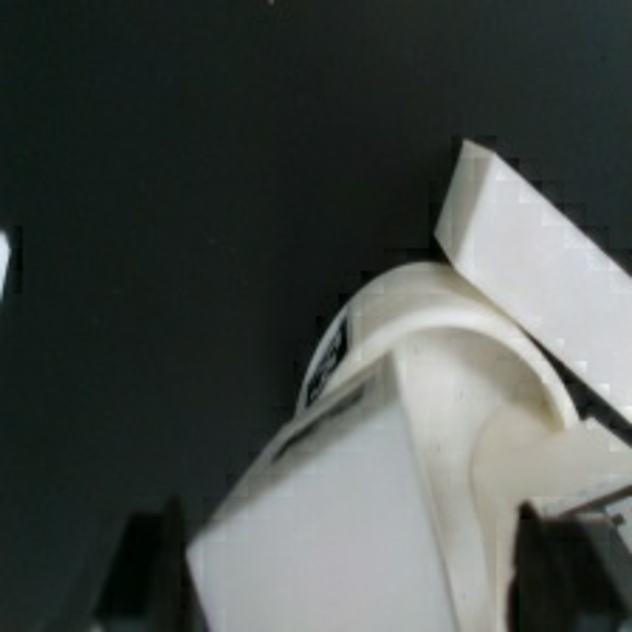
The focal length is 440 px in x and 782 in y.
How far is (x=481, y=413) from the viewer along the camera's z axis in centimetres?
16.0

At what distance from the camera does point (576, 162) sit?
0.15 metres

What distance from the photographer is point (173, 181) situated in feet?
0.53

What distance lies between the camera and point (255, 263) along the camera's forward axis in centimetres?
16.4

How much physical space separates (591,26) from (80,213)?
18.0 centimetres

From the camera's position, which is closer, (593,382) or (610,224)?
(593,382)

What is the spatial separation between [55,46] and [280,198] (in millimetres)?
83

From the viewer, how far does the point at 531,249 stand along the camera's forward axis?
12.8cm

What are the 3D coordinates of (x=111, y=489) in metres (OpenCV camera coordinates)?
(-0.085, 0.041, 0.182)

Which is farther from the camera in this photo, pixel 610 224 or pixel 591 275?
pixel 610 224

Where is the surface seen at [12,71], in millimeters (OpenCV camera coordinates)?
(-109, -48, 157)

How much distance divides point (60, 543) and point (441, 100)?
181 millimetres

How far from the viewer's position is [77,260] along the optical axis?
0.17m

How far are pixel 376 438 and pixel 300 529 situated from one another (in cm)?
1.5

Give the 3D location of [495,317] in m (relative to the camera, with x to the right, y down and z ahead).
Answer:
(0.053, 0.001, 0.135)

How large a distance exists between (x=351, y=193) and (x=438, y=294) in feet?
0.13

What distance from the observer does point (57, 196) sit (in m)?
0.16

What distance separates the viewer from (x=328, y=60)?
15.2 cm

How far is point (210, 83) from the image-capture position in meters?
0.15

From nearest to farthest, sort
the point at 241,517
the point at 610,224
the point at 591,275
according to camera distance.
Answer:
the point at 241,517, the point at 591,275, the point at 610,224

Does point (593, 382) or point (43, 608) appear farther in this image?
point (43, 608)

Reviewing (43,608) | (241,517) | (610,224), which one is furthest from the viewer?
(43,608)

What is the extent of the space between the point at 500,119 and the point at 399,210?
38mm
